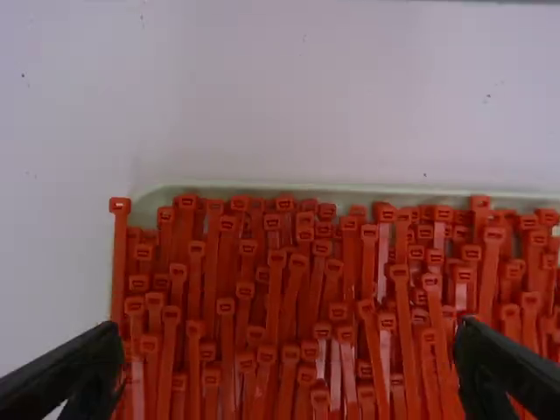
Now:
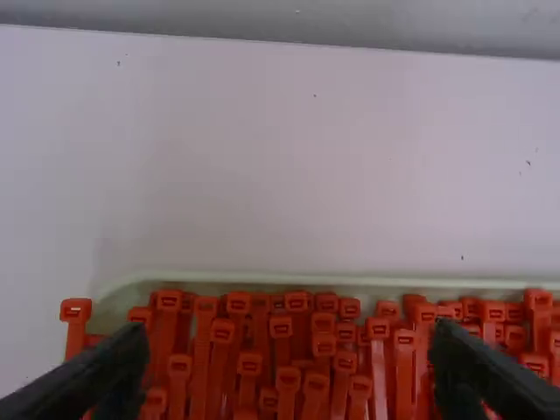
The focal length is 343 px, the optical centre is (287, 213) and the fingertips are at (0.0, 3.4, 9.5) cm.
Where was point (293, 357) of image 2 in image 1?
[282, 245]
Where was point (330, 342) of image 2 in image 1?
[309, 231]
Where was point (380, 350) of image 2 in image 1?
[349, 241]
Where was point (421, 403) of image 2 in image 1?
[381, 282]
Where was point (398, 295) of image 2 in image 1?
[368, 202]
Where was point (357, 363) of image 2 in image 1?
[332, 251]
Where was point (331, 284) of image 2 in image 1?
[313, 190]
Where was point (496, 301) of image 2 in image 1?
[446, 205]
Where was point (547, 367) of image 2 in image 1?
[480, 253]
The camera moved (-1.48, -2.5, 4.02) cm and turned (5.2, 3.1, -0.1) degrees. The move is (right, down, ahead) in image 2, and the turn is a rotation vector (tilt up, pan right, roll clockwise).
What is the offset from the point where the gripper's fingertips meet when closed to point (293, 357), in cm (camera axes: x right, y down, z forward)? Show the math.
Match in image 1: (282, 245)
Lens distortion: small
Without the rotation = (282, 245) rotated by (-5.2, -3.1, 0.1) degrees = (263, 277)
Parallax in y = 277 − 357 = -80 px
Pixels from centre = 277 − 213 = 64 px
Depth = (focal length × move down − pixels from centre × move ahead) / parallax = (343 × (-2.5) − 64 × 4.02) / (-80) = (-857.5 − 257.28) / (-80) = -1114.78 / (-80) = 13.9 cm
Right of the camera = (x − centre x) × depth / focal length = (293 − 287) × 13.9 / 343 = 0.2 cm
Down from the camera = (y − centre y) × depth / focal length = (357 − 213) × 13.9 / 343 = 5.8 cm
From the fingertips = (right, down, depth) − fingertips = (0.2, 5.8, 13.9) − (0.0, 3.4, 9.5) = (0.2, 2.4, 4.4) cm
Between the fingers? no
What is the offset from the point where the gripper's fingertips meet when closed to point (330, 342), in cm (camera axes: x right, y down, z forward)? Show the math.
Match in image 1: (309, 231)
Lens distortion: small
Without the rotation = (309, 231) rotated by (-5.2, -3.1, 0.1) degrees = (290, 262)
Parallax in y = 262 − 342 = -80 px
Pixels from centre = 262 − 213 = 49 px
Depth = (focal length × move down − pixels from centre × move ahead) / parallax = (343 × (-2.5) − 49 × 4.02) / (-80) = (-857.5 − 196.98) / (-80) = -1054.48 / (-80) = 13.2 cm
Right of the camera = (x − centre x) × depth / focal length = (330 − 287) × 13.2 / 343 = 1.7 cm
Down from the camera = (y − centre y) × depth / focal length = (342 − 213) × 13.2 / 343 = 5.0 cm
From the fingertips = (right, down, depth) − fingertips = (1.7, 5.0, 13.2) − (0.0, 3.4, 9.5) = (1.7, 1.6, 3.7) cm
Between the fingers? no
